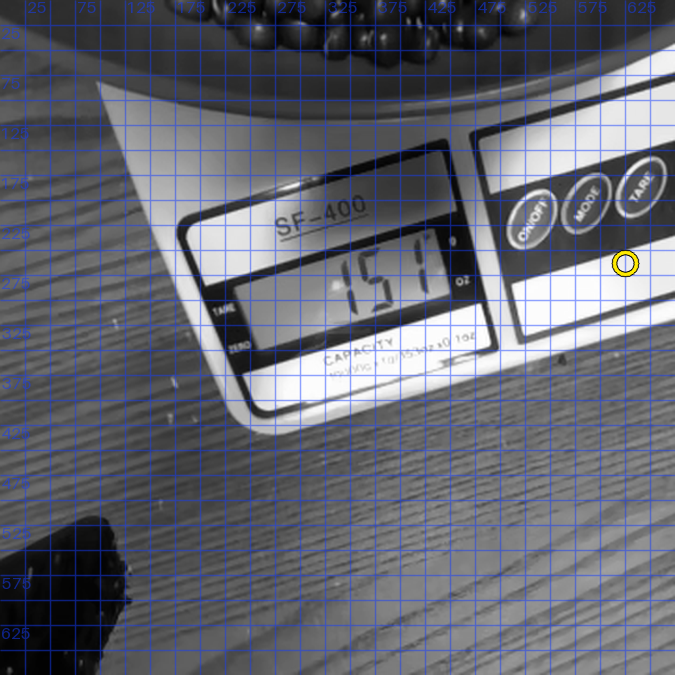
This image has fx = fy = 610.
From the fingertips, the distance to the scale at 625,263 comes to 3.9 inches.
